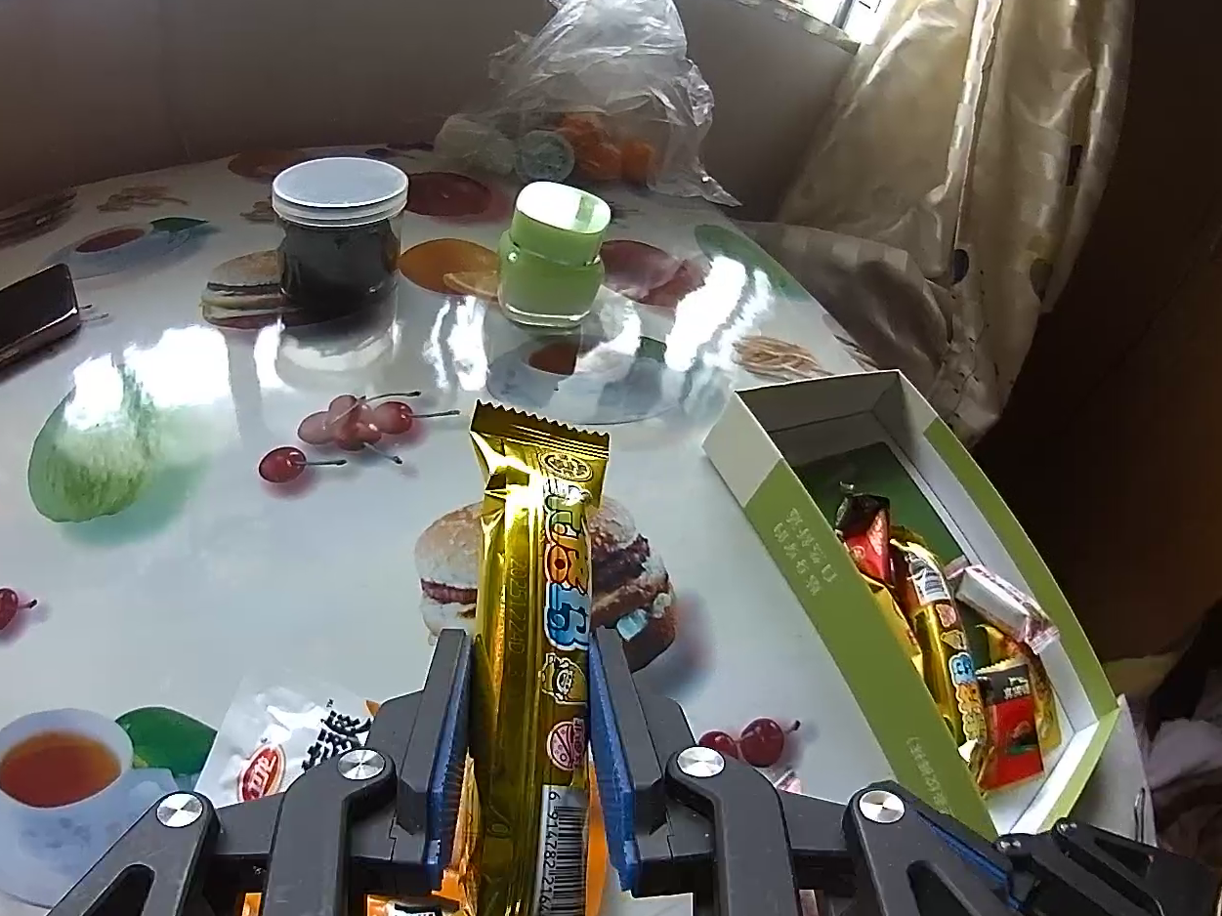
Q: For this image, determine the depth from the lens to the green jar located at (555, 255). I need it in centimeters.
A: 27.3 centimeters
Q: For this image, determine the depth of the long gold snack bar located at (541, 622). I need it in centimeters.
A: 11.1 centimeters
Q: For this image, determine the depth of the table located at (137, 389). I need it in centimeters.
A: 23.1 centimeters
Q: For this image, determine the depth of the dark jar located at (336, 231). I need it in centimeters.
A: 25.8 centimeters
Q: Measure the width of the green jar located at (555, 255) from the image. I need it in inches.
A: 2.0 inches
